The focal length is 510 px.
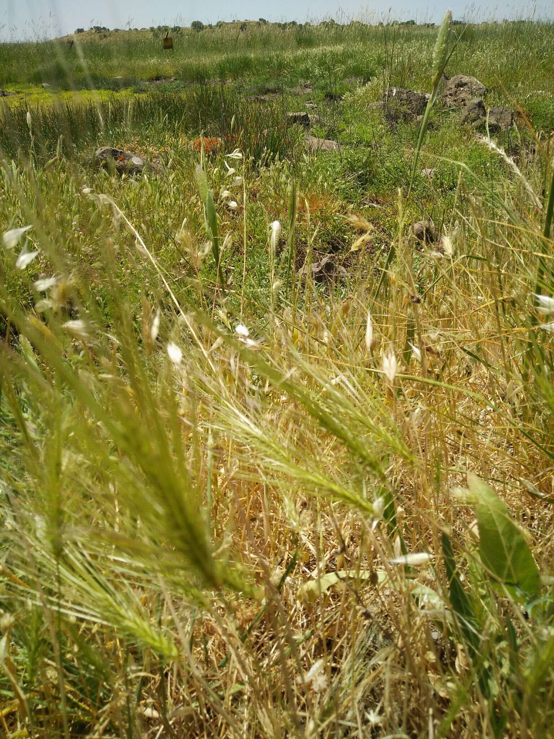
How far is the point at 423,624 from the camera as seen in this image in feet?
2.24

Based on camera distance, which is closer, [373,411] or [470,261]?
[373,411]

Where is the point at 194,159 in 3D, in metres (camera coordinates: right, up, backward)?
(-0.57, 1.45, -3.54)

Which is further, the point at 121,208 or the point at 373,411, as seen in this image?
the point at 121,208

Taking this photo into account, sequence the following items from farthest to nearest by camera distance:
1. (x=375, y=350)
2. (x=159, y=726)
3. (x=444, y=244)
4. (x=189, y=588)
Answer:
(x=375, y=350) > (x=444, y=244) > (x=159, y=726) > (x=189, y=588)

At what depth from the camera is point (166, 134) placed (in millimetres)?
4488

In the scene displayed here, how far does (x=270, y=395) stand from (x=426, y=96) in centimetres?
573

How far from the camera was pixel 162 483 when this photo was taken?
386 mm

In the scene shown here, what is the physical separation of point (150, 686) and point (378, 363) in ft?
2.60

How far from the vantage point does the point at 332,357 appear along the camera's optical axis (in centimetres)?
118

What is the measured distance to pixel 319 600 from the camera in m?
0.84

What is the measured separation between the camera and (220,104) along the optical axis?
5629 mm

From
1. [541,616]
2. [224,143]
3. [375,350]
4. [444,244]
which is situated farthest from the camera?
[224,143]

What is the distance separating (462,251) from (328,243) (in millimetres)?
1344

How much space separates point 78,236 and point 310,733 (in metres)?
2.16

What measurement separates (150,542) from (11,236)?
0.42 meters

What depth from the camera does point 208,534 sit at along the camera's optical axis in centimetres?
46

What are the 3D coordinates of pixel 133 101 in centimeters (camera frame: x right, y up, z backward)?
(-162, 303, -581)

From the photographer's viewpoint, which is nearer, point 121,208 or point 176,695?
point 176,695

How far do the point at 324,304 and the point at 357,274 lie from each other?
28 cm

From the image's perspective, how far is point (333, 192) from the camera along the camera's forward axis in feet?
10.7

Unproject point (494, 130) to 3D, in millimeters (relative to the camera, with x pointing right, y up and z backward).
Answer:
(2056, 2261, -4848)

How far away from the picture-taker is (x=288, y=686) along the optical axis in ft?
1.78
